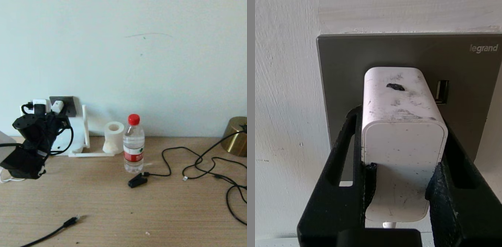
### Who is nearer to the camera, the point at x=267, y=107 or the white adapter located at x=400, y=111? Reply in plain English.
The white adapter located at x=400, y=111 is closer.

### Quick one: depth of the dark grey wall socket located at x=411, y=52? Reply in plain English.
Estimated at 12.5 cm.

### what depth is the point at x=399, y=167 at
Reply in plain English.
About 9.8 cm from the camera.

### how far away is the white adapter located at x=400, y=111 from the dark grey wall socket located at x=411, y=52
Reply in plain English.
Estimated: 4.6 cm.

